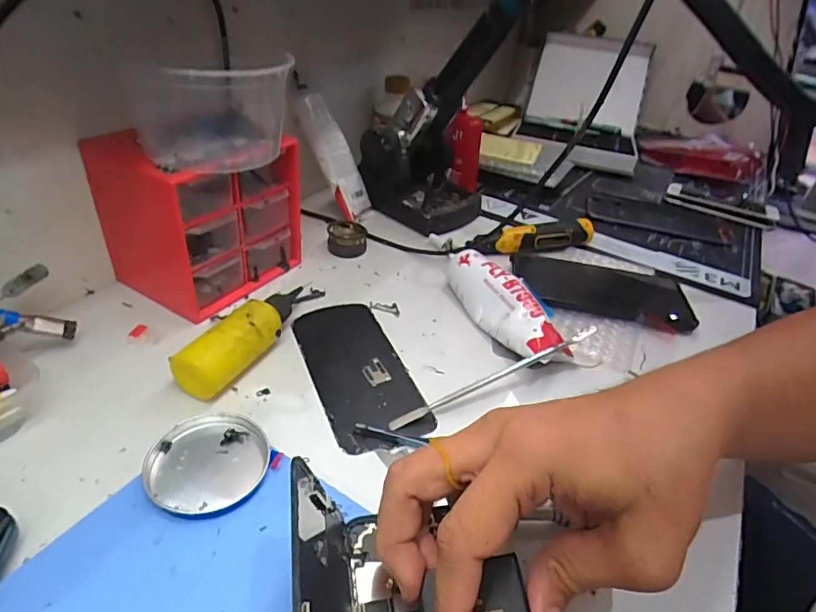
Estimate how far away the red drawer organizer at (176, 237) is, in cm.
42.0
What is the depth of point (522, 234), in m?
0.52
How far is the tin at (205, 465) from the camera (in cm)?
28.7
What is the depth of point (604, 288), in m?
0.47
